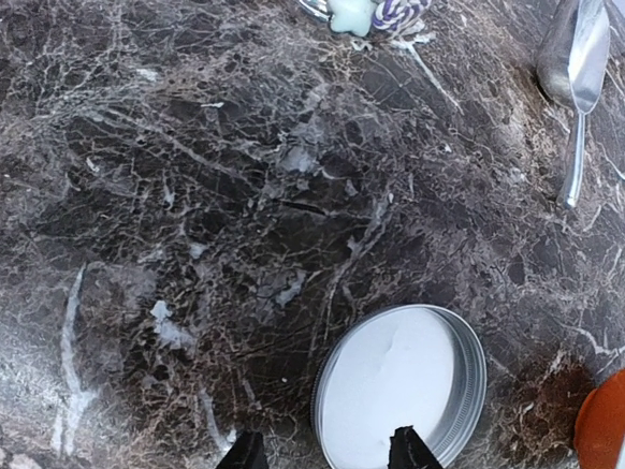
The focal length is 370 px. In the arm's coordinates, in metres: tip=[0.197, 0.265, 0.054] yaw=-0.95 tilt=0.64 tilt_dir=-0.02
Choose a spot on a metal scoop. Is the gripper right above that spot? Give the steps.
Metal scoop: at (575, 50)
Where the gripper would land: (282, 399)
Gap right in the picture: about 0.176 m
Gap up in the picture: about 0.189 m
Picture right, in the arm's axes = (cos(yaw), sin(yaw)) = (cos(-0.95), sin(-0.95)) = (0.582, -0.813)
Picture up, in the arm's axes = (-sin(yaw), cos(yaw)) = (0.813, 0.582)
Move = gap right * picture right + gap up * picture up = 0.176 * (0.582, -0.813) + 0.189 * (0.813, 0.582) = (0.256, -0.033) m
Goal = tip + move = (0.197, 0.265) + (0.256, -0.033) = (0.453, 0.232) m
Length of the move = sqrt(0.256^2 + (-0.033)^2) = 0.258 m
Lined up (within 0.02 m)? 0.258 >= 0.02, so no
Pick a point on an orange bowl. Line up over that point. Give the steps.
Orange bowl: at (622, 415)
Where the gripper would land: (282, 399)
Gap right in the picture: about 0.202 m
Gap up in the picture: about -0.046 m
Picture right, in the arm's axes = (cos(yaw), sin(yaw)) = (cos(-0.95), sin(-0.95)) = (0.582, -0.813)
Picture up, in the arm's axes = (-sin(yaw), cos(yaw)) = (0.813, 0.582)
Move = gap right * picture right + gap up * picture up = 0.202 * (0.582, -0.813) + (-0.046) * (0.813, 0.582) = (0.080, -0.191) m
Goal = tip + move = (0.197, 0.265) + (0.080, -0.191) = (0.277, 0.074) m
Length of the move = sqrt(0.080^2 + (-0.191)^2) = 0.207 m
Lined up before the move (within 0.02 m)? 0.207 >= 0.02, so no
